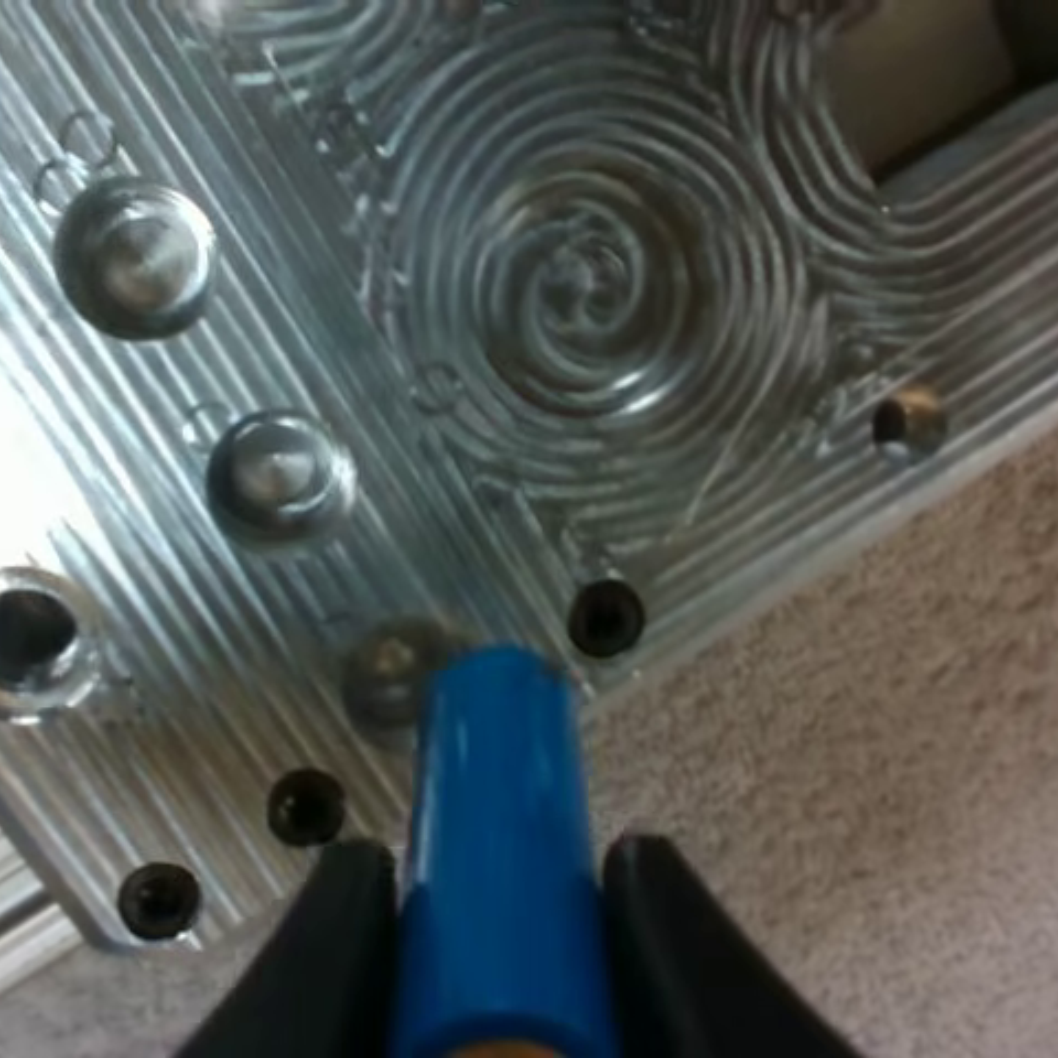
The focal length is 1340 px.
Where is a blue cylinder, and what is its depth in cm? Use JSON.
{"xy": [503, 959], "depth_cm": 8.8}
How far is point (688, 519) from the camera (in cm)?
17.3
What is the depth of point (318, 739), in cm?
17.0
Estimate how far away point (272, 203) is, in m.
0.157
